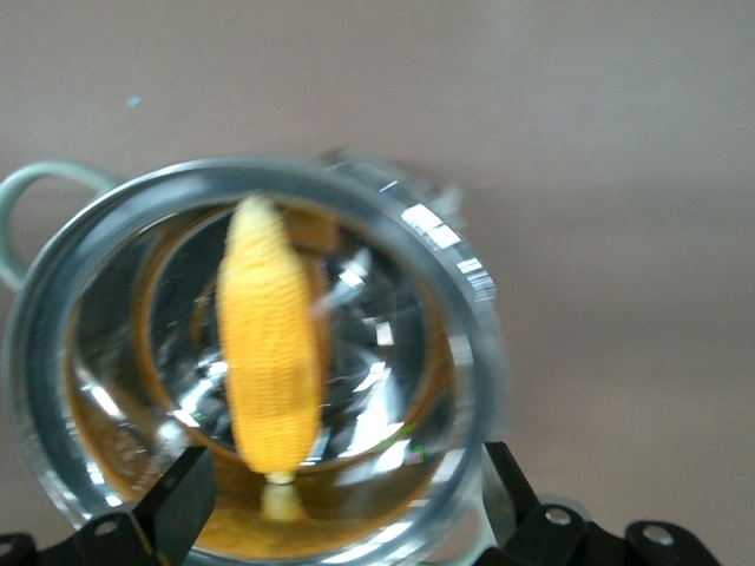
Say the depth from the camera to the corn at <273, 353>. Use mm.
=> Looking through the camera, the corn at <273, 353> is about 241 mm away.
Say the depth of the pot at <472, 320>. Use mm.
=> Looking through the camera, the pot at <472, 320> is about 222 mm away.
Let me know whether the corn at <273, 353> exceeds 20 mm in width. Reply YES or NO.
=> YES
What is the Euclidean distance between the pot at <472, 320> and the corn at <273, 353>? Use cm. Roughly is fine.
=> Between the pot at <472, 320> and the corn at <273, 353>, the distance is 10 cm.
